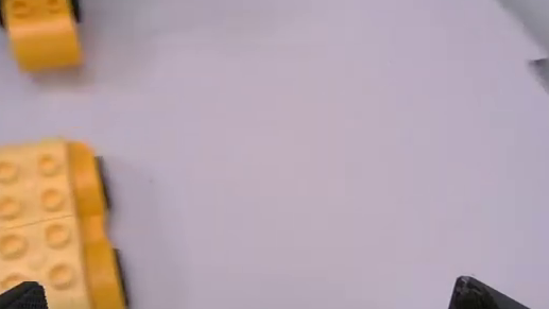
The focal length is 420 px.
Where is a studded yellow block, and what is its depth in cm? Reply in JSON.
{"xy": [38, 18], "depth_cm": 21.6}
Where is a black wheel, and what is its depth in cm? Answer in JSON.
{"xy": [119, 262], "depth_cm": 19.0}
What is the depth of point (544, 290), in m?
0.245
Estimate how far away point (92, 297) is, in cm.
16.5
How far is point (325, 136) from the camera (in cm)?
26.9
